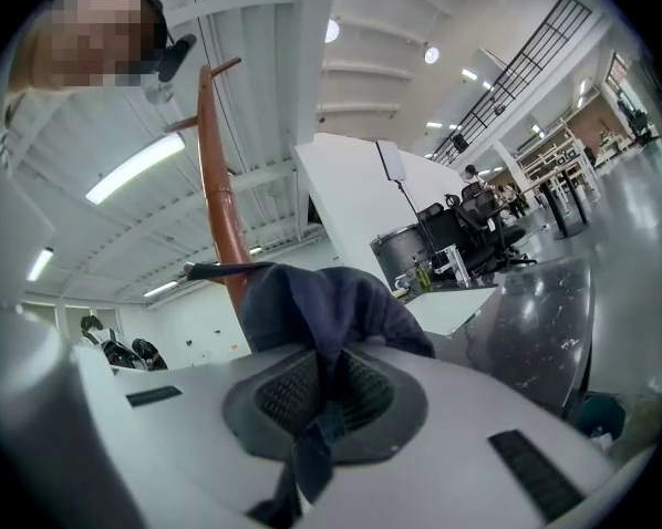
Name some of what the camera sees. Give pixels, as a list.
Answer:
- strap (310, 454)

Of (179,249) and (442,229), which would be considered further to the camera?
(179,249)

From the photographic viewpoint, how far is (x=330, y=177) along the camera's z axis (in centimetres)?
182.1

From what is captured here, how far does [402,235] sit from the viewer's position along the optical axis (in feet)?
6.057

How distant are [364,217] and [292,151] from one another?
1.287 meters

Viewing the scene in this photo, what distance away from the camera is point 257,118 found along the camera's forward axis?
4.554 feet

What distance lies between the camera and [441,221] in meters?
1.835

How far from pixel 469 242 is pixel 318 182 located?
1.915 meters

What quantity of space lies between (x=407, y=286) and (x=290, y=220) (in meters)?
3.545

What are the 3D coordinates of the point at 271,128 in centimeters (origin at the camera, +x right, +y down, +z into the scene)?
(-71.2, -163.7, 160.3)

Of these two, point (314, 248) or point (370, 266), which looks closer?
point (370, 266)

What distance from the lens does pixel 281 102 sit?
1.305 meters

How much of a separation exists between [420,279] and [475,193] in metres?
1.898

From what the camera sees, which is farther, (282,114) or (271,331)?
(282,114)

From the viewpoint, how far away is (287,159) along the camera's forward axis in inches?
87.31

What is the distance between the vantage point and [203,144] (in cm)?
17.1

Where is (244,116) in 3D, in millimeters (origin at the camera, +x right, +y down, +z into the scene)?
(-923, -1569, 1281)

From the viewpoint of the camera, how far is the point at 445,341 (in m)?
0.355
